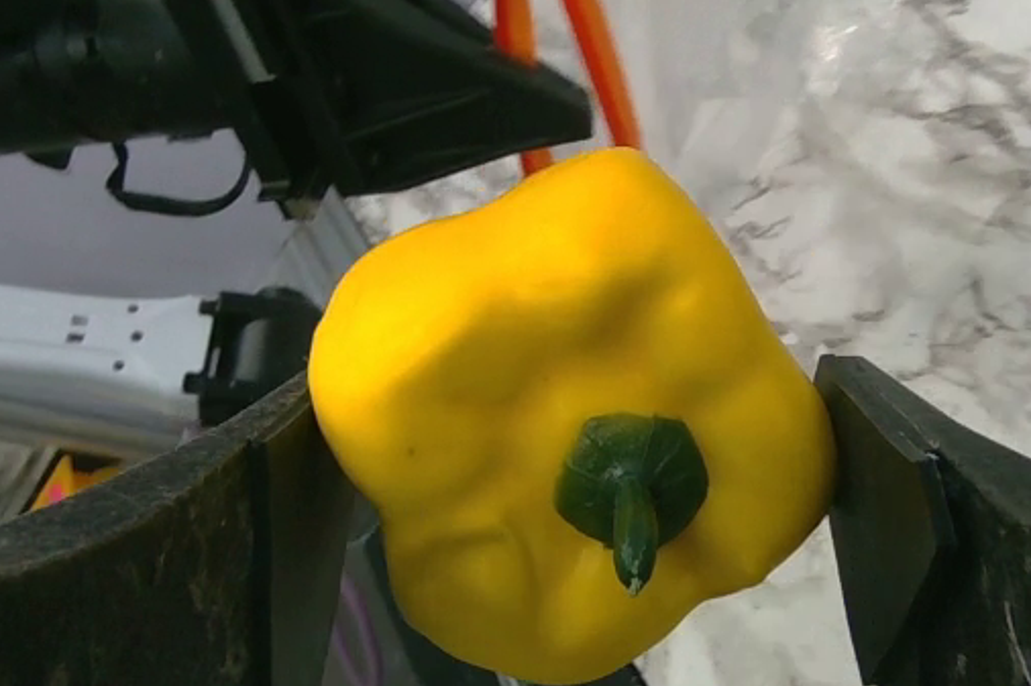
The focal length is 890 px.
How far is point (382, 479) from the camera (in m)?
0.110
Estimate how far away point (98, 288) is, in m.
0.751
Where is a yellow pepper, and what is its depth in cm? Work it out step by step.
Location: (569, 404)
Endpoints: (436, 222), (681, 618)
Span in pixels = √((681 - 436)² + (618 - 222)²) = 466 px
Actual span ≈ 6.3 cm
Depth = focal length × actual span / span in pixels = 890 × 6.3 / 466 = 12.0 cm
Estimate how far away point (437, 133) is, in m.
0.292
